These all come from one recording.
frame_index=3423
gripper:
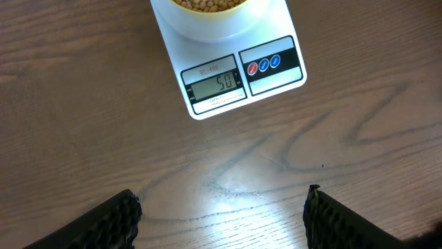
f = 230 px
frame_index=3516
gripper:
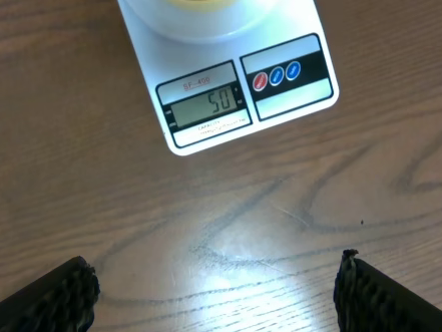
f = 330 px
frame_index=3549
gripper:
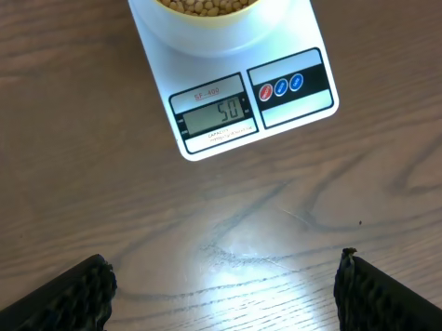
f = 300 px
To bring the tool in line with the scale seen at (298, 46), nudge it right.
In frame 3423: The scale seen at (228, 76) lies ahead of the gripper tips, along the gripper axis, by 7.8 inches.
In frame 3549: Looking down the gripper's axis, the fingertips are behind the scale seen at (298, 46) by 8.5 inches.
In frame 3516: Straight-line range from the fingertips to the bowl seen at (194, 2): 6.9 inches.
